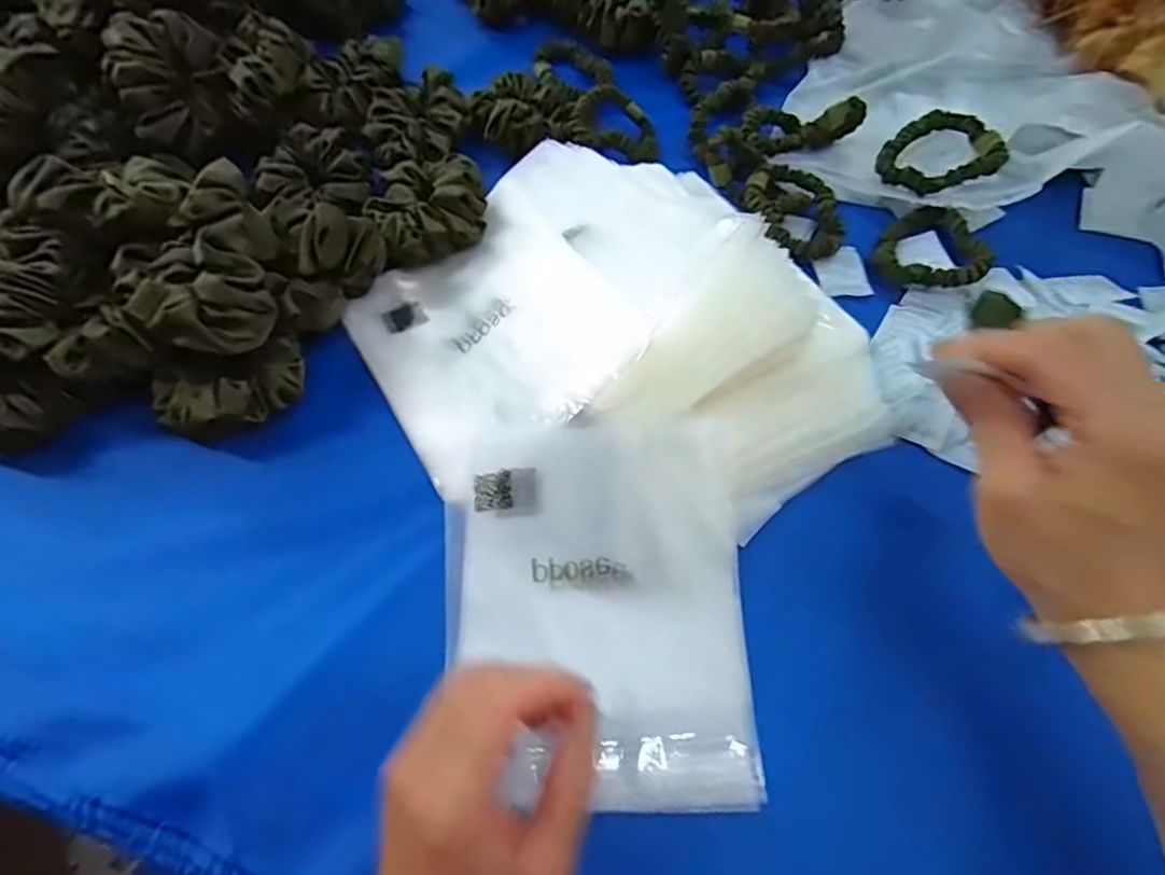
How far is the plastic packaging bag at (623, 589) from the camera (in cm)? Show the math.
Edges: (598, 423), (598, 813)
Physical size ≈ 19.5 cm
Apparent size = 813 − 423 = 390 px
Focal length ≈ 640 px
Depth = focal length × physical size ÷ apparent size = 640 × 19.5 ÷ 390 = 32.0 cm
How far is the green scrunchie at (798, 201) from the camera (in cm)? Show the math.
Edges: (756, 168), (838, 249)
Physical size ≈ 8.0 cm
Apparent size = √((838 − 756)² + (249 − 168)²) = 115 px
Depth = focal length × physical size ÷ apparent size = 640 × 8.0 ÷ 115 = 44.5 cm
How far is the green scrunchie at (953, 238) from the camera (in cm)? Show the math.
Edges: (869, 257), (994, 257)
Physical size ≈ 8.4 cm
Apparent size = 994 − 869 = 125 px
Depth = focal length × physical size ÷ apparent size = 640 × 8.4 ÷ 125 = 43.0 cm
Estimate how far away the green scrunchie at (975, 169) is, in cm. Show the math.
Edges: (875, 171), (998, 132)
Physical size ≈ 9.0 cm
Apparent size = √((998 − 875)² + (171 − 132)²) = 129 px
Depth = focal length × physical size ÷ apparent size = 640 × 9.0 ÷ 129 = 44.7 cm
